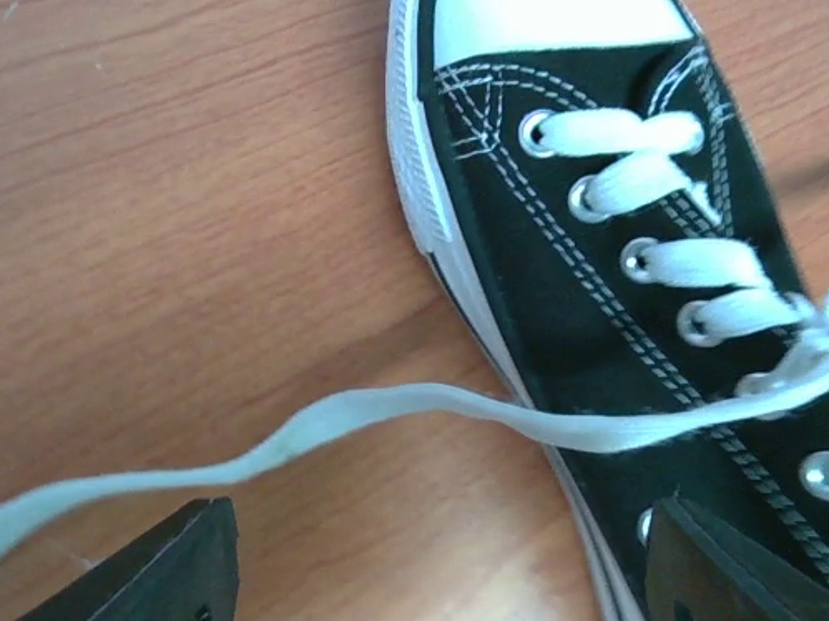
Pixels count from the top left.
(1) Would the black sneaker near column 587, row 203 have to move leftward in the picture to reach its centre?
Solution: Yes.
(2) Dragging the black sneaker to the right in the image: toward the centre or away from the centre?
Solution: Away from the centre.
